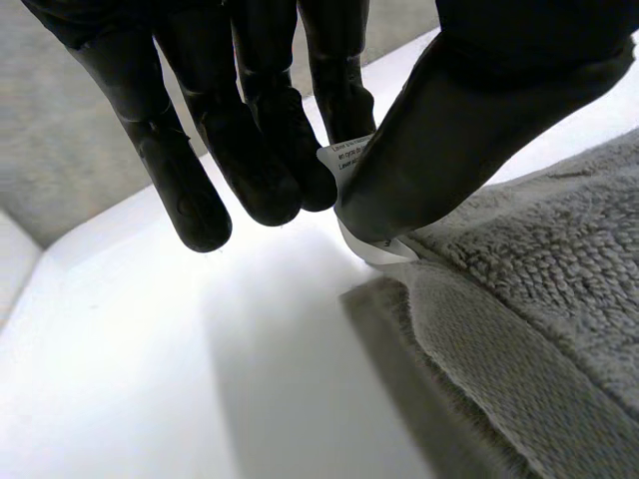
(1) What distance is there between the spot at column 207, row 330 and the spot at column 120, row 291?
(A) 51.0cm
(B) 7.3cm
(C) 26.6cm
(D) 13.9cm
Solution: (D) 13.9cm
(2) Tell which is farther away: the spot at column 160, row 336 or the spot at column 269, row 404.
(A) the spot at column 160, row 336
(B) the spot at column 269, row 404
Solution: (A) the spot at column 160, row 336
(3) Can you tell how far the spot at column 361, row 392 is from the camera?
(A) 30.0cm
(B) 16.7cm
(C) 53.7cm
(D) 9.3cm
Solution: (B) 16.7cm
(4) Which of the two, the spot at column 207, row 330 or the spot at column 120, row 291, is further from the camera?
(A) the spot at column 120, row 291
(B) the spot at column 207, row 330
Solution: (A) the spot at column 120, row 291
(5) If I'm looking through this camera, how far away is the spot at column 116, row 203?
(A) 170.3cm
(B) 55.8cm
(C) 32.0cm
(D) 97.5cm
Solution: (B) 55.8cm
(6) Estimate the distance from the camera to the spot at column 146, row 193.
(A) 77.0cm
(B) 54.3cm
Solution: (B) 54.3cm
(7) Determine the distance from the spot at column 160, row 336 to the spot at column 116, row 203.
(A) 71.5cm
(B) 37.2cm
(C) 19.3cm
Solution: (B) 37.2cm
